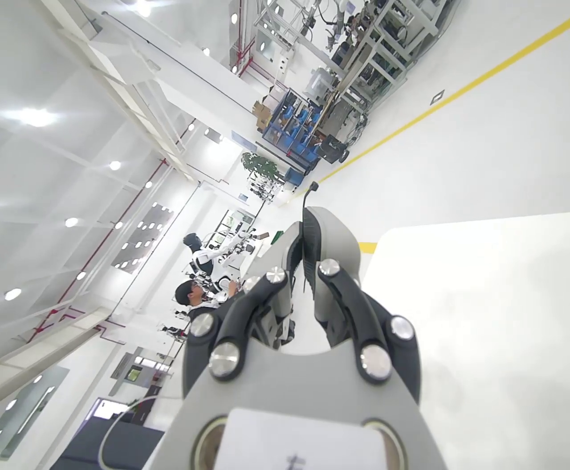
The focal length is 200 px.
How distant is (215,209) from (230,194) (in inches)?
29.99

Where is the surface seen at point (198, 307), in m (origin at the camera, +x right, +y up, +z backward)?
(-1.082, -0.917, -2.069)

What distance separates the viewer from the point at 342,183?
121.58 inches

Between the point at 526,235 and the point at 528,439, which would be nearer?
the point at 528,439

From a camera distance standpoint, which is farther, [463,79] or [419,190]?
[463,79]

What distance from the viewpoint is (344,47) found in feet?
12.033

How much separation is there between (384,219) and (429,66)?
2281mm

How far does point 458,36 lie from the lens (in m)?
2.299

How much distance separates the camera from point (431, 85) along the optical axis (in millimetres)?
2242

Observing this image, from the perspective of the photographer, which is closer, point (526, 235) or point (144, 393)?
point (526, 235)

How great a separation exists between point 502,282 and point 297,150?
506.2cm

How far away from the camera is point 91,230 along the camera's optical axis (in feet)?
16.926

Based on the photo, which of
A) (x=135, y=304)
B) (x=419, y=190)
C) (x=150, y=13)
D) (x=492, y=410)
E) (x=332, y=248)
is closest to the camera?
(x=332, y=248)

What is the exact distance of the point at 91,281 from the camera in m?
5.583

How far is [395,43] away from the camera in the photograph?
2.999 meters

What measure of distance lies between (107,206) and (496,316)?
749.0 centimetres

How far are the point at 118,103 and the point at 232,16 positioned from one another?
12.197 feet

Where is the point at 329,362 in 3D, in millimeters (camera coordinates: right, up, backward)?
(8, -42, -59)

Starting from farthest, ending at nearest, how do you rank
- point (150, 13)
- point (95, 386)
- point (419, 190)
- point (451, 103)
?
point (95, 386) > point (150, 13) > point (451, 103) > point (419, 190)

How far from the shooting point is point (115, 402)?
4.565 meters

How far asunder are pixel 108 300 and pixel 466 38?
922.5 centimetres

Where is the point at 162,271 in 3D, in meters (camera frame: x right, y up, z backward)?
(-4.327, -1.599, -6.140)

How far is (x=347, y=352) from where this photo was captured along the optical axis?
0.061m
